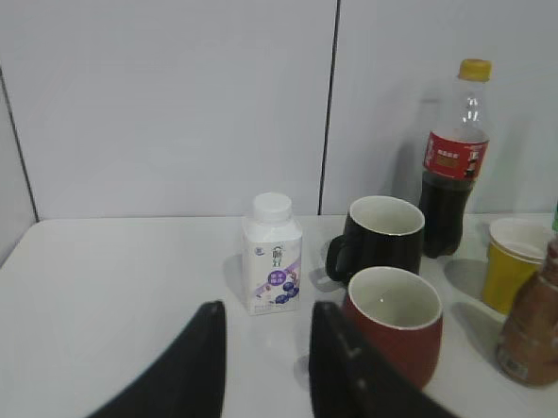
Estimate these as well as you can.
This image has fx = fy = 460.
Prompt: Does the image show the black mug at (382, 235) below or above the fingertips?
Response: Above

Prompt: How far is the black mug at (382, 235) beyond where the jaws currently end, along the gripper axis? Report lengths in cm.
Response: 33.5 centimeters

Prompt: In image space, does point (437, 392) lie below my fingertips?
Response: Yes

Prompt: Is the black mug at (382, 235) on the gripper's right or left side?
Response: Right

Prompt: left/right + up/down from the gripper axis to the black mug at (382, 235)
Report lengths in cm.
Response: Right by 12.4 centimeters, then down by 11.9 centimeters

